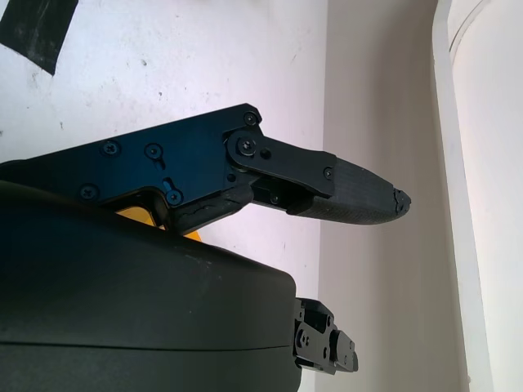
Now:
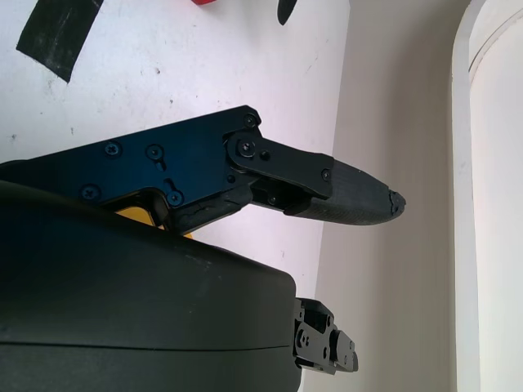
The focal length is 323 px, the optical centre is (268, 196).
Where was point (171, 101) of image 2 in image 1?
[160, 94]
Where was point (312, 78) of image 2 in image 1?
[297, 69]
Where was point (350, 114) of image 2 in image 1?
[337, 104]
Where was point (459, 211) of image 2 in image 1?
[453, 190]
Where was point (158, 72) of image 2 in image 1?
[145, 64]
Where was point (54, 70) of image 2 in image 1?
[37, 62]
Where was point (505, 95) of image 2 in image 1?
[487, 73]
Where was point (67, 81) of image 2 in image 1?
[52, 73]
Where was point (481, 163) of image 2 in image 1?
[469, 142]
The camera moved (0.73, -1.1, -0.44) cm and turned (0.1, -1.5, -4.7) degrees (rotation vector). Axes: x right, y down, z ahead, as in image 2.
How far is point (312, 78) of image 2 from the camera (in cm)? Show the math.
Same point in image 1: (297, 69)
Lens distortion: small
Without the rotation = (297, 69) rotated by (-0.1, 1.5, 4.7) degrees = (316, 72)
Disparity in y = 72 - 78 = -6 px, too small to triangulate
Depth by eye ≈ 62.5 cm
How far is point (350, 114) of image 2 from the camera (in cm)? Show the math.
Same point in image 1: (337, 104)
Lens distortion: small
Without the rotation = (337, 104) rotated by (-0.1, 1.5, 4.7) degrees = (353, 110)
Disparity in y = 110 - 114 = -4 px, too small to triangulate
Depth by eye ≈ 95.5 cm
